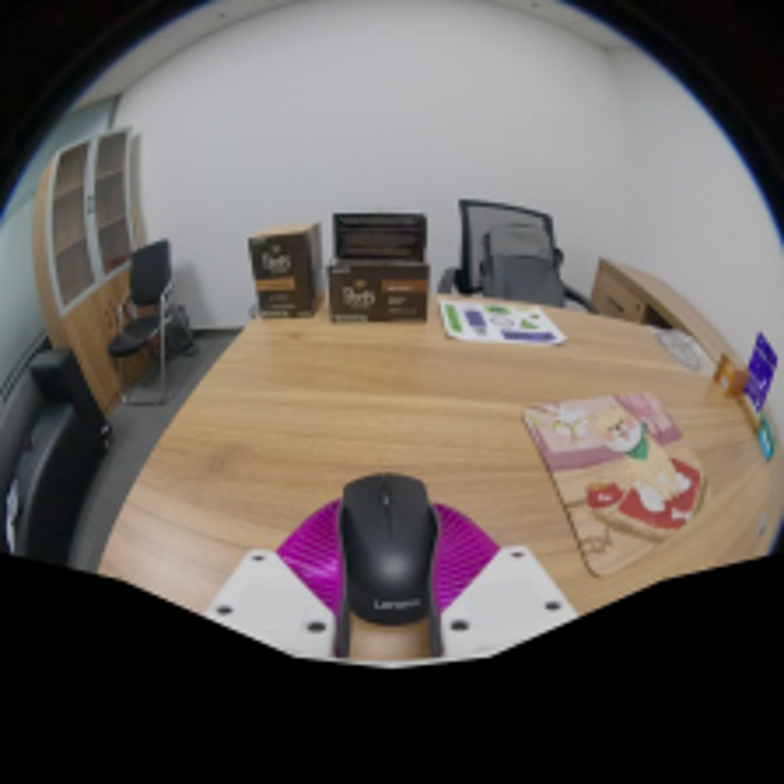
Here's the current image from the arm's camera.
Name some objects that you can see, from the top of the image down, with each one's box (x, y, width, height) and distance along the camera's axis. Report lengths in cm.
1. black mesh office chair: [438, 200, 157, 112], 100.1 cm
2. brown cardboard box: [248, 224, 74, 94], 41.4 cm
3. brown cardboard box: [329, 259, 101, 63], 42.8 cm
4. white printed paper sheet: [441, 301, 126, 45], 47.2 cm
5. cartoon dog mouse pad: [525, 392, 182, 186], 23.2 cm

